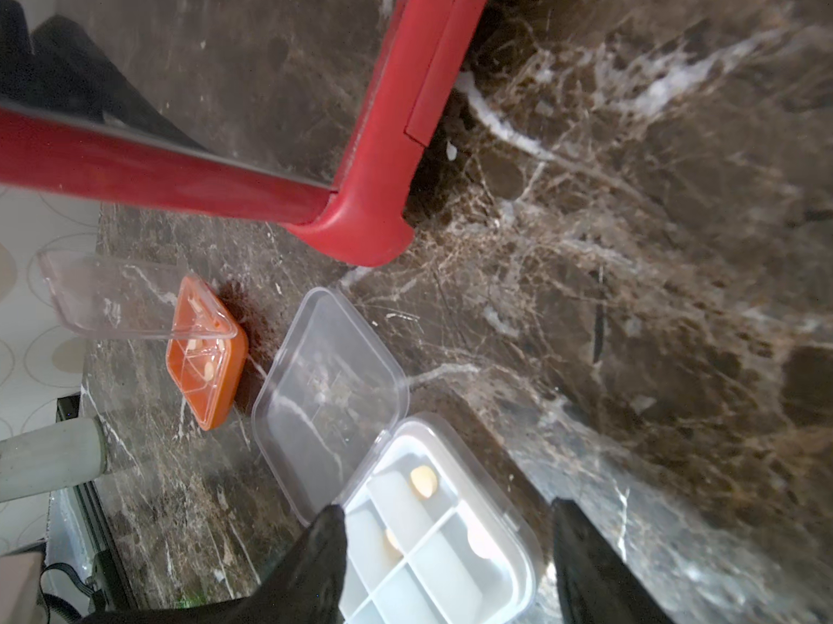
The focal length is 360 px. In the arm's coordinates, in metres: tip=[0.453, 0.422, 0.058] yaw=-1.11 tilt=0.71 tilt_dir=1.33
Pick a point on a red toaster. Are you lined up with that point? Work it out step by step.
Red toaster: pixel (375, 162)
Spot straight below the gripper: (511, 467)
Gap right in the picture ~ -0.027 m
Gap up in the picture ~ 0.092 m
Picture right, in the arm's axes = (cos(yaw), sin(yaw)) = (cos(-1.11), sin(-1.11)) = (0.445, -0.896)
Picture up, in the arm's axes = (-sin(yaw), cos(yaw)) = (0.896, 0.445)
Move = gap right * picture right + gap up * picture up = -0.027 * (0.445, -0.896) + 0.092 * (0.896, 0.445) = (0.070, 0.065) m
Target = tip + move = (0.453, 0.422) + (0.070, 0.065) = (0.523, 0.487) m
Distance to move = sqrt(0.070**2 + 0.065**2) = 0.096 m
Lined up (within 0.02 m)? 0.096 >= 0.02, so no
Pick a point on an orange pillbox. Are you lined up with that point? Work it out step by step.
Orange pillbox: pixel (206, 358)
Spot straight below the gripper: (511, 467)
Gap right in the picture ~ -0.183 m
Gap up in the picture ~ 0.023 m
Picture right, in the arm's axes = (cos(yaw), sin(yaw)) = (cos(-1.11), sin(-1.11)) = (0.445, -0.896)
Picture up, in the arm's axes = (-sin(yaw), cos(yaw)) = (0.896, 0.445)
Move = gap right * picture right + gap up * picture up = -0.183 * (0.445, -0.896) + 0.023 * (0.896, 0.445) = (-0.061, 0.174) m
Target = tip + move = (0.453, 0.422) + (-0.061, 0.174) = (0.392, 0.596) m
Distance to move = sqrt((-0.061)**2 + 0.174**2) = 0.184 m
Lined up (within 0.02 m)? 0.184 >= 0.02, so no
